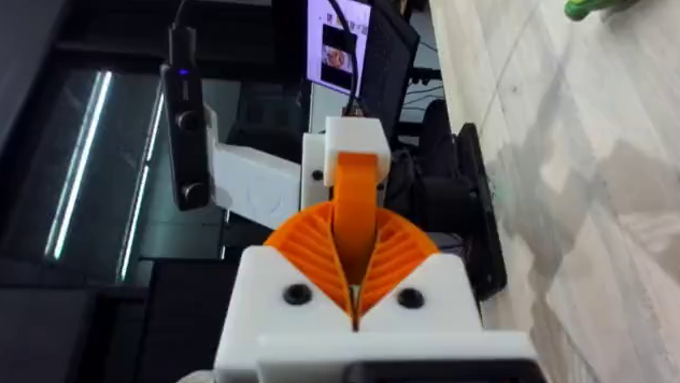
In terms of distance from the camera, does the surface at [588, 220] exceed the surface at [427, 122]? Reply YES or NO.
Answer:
NO
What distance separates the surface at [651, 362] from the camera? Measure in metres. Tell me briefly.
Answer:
Roughly 0.21 m from the viewpoint.
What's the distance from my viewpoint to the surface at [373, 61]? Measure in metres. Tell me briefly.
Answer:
About 1.05 m.
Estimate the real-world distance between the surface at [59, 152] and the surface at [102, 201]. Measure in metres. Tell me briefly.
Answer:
Estimated: 0.43 m.
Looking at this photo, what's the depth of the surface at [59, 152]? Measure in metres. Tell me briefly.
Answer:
About 2.72 m from the camera.
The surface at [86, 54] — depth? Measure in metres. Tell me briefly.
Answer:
It's roughly 2.81 m from the lens.
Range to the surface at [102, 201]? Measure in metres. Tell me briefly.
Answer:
Around 2.79 m.
